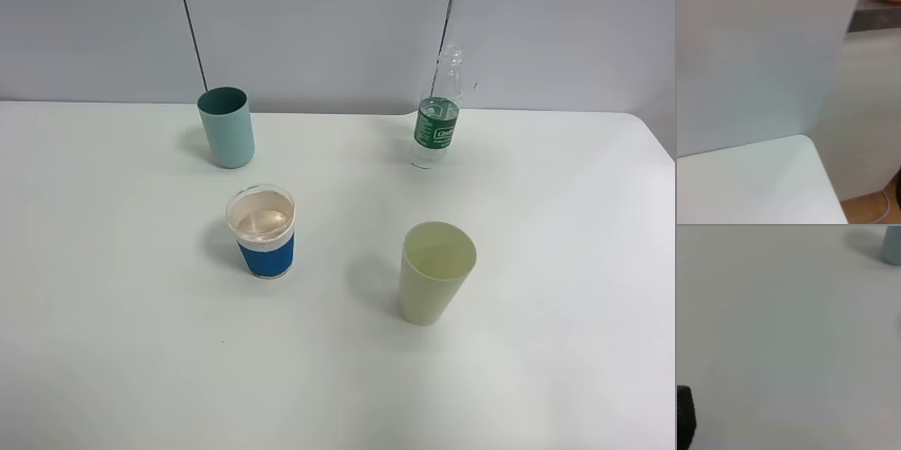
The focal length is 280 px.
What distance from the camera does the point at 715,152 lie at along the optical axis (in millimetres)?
548

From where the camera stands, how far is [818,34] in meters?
0.411

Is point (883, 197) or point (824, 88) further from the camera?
point (883, 197)

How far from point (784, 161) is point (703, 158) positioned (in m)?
0.157

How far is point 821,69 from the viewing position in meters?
0.476

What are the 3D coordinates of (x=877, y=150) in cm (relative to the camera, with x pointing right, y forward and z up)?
(27.1, 88.8, -11.6)

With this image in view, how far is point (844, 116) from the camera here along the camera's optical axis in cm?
66.8

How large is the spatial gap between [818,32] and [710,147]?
300 millimetres

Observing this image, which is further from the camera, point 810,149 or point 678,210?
point 810,149

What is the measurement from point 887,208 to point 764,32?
4.104 feet

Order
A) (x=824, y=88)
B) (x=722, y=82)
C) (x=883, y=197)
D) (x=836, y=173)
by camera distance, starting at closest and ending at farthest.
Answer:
(x=722, y=82), (x=824, y=88), (x=836, y=173), (x=883, y=197)

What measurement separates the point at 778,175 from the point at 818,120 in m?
0.167

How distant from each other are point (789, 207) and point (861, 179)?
2.001 feet

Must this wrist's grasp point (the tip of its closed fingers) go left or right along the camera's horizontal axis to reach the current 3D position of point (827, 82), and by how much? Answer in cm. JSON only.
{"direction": "right", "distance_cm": 7.0}

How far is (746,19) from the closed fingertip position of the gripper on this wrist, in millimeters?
278

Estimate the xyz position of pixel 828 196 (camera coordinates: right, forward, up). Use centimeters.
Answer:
(7.3, 53.8, -15.7)

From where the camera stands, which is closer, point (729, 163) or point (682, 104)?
point (682, 104)

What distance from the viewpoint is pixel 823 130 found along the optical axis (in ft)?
2.245

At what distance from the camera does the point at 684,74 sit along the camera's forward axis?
1.290 ft

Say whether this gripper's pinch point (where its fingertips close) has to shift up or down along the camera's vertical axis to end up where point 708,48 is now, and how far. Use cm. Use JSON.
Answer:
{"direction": "up", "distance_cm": 11.3}

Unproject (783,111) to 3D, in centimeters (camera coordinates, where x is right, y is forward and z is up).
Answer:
(-1.1, 53.4, 0.0)

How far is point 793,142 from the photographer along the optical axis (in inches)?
23.80

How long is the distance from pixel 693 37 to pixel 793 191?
1.065 feet

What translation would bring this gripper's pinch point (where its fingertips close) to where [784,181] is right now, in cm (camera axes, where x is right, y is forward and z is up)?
(-0.6, 41.7, -10.1)

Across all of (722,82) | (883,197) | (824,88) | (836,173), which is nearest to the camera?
(722,82)

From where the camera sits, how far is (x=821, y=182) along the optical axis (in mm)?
555

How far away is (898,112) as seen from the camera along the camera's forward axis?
2.420ft
